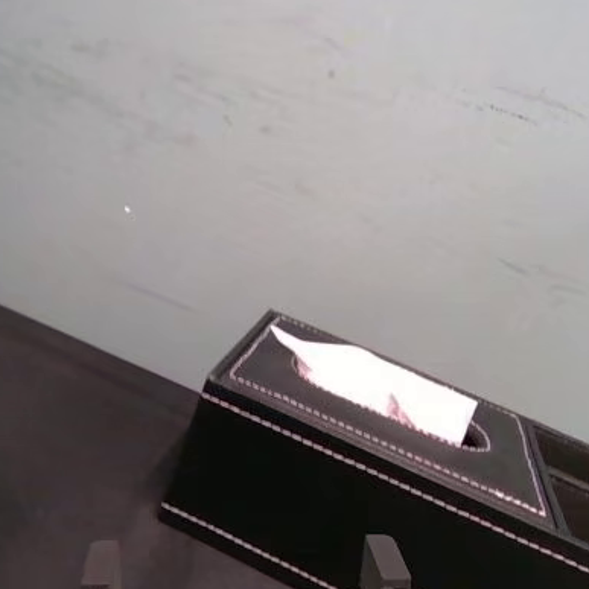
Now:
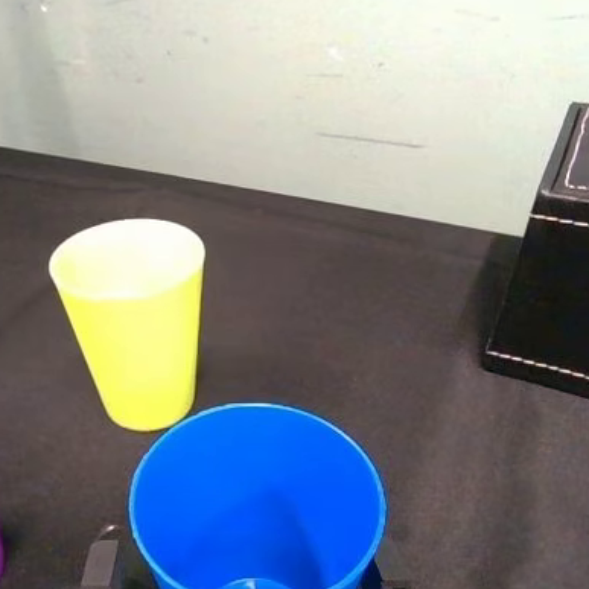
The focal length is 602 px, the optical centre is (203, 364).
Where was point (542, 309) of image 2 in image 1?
[205, 474]
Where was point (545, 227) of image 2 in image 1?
[209, 406]
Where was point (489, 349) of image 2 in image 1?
[163, 501]
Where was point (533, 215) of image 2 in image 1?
[203, 394]
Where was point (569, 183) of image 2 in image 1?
[234, 374]
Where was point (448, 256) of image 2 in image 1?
[165, 411]
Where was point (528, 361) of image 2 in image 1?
[192, 518]
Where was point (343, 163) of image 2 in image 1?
[120, 305]
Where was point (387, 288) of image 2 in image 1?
[101, 430]
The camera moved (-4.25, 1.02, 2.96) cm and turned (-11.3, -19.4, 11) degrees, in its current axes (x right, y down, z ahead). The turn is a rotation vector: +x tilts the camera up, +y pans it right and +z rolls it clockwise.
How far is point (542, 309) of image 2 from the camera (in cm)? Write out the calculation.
Same point in image 1: (205, 474)
Lens distortion: small
Without the rotation = (205, 474) rotated by (11.3, 19.4, -11) degrees = (426, 334)
Parallax in x = 426 − 542 = -116 px
Pixels from centre = 426 − 203 = 223 px
Depth = (focal length × move right − pixels from centre × move ahead) / parallax = (602 × (-4.25) − 223 × 2.96) / (-116) = (-2558.5 − 660.08) / (-116) = -3218.58 / (-116) = 27.7 cm
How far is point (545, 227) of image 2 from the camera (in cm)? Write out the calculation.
Same point in image 1: (209, 406)
Lens distortion: small
Without the rotation = (209, 406) rotated by (11.3, 19.4, -11) degrees = (419, 262)
Parallax in x = 419 − 545 = -126 px
Pixels from centre = 419 − 203 = 216 px
Depth = (focal length × move right − pixels from centre × move ahead) / parallax = (602 × (-4.25) − 216 × 2.96) / (-126) = (-2558.5 − 639.36) / (-126) = -3197.86 / (-126) = 25.4 cm
